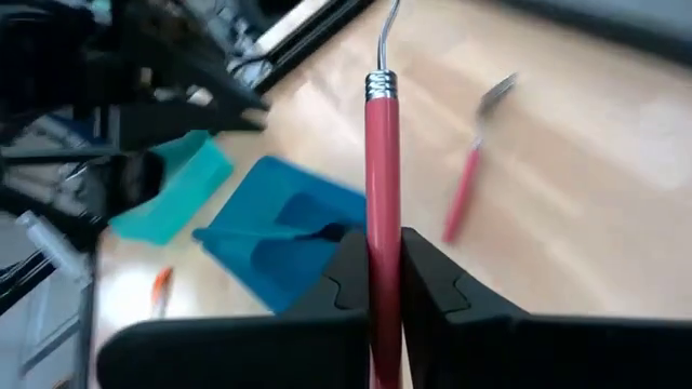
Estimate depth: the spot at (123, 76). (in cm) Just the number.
19.6
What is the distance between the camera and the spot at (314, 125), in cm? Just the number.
49.6
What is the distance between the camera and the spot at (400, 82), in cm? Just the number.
45.4
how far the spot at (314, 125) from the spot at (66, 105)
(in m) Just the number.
0.330
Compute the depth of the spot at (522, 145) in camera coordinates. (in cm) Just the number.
33.0
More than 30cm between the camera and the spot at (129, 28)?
no
